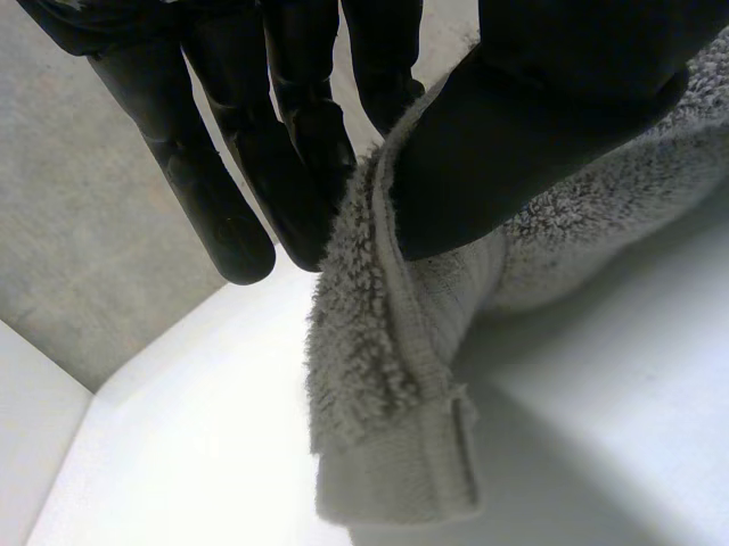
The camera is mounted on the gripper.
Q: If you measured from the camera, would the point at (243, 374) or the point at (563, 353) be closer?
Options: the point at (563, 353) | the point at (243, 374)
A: the point at (563, 353)
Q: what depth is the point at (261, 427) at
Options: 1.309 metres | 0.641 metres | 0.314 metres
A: 0.314 metres
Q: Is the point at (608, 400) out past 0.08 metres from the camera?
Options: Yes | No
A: Yes
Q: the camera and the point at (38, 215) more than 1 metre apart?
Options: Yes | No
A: No
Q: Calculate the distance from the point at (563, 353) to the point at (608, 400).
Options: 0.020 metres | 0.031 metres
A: 0.031 metres
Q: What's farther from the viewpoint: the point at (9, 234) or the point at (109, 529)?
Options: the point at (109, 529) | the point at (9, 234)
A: the point at (9, 234)
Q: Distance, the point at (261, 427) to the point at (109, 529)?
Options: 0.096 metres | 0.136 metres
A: 0.136 metres
